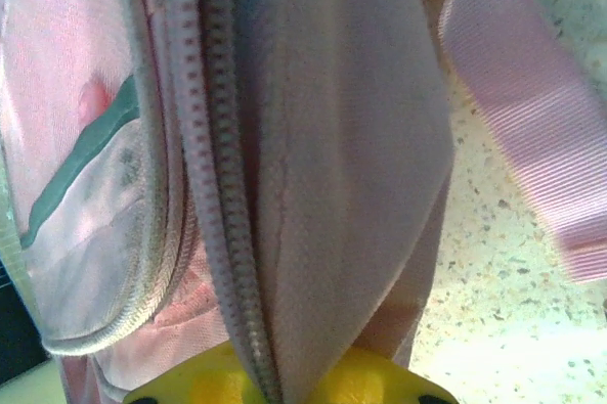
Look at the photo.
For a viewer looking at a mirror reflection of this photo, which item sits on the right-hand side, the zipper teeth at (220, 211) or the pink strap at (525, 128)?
the zipper teeth
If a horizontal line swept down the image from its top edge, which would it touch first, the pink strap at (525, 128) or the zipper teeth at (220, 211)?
the pink strap
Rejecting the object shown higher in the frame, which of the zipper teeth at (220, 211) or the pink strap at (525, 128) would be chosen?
the zipper teeth
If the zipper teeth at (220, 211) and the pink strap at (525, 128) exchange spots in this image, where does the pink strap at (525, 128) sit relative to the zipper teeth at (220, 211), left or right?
left
